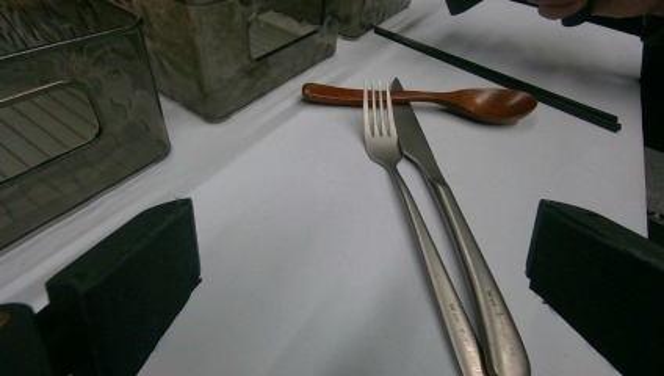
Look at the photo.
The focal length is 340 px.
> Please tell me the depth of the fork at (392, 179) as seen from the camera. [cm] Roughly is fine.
21 centimeters
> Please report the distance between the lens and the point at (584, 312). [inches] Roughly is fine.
3 inches
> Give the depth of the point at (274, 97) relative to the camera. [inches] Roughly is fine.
10 inches
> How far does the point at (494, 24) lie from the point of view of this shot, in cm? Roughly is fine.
41 centimeters
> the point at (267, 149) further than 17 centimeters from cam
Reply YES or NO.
YES
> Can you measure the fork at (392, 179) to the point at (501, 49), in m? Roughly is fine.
0.25 meters
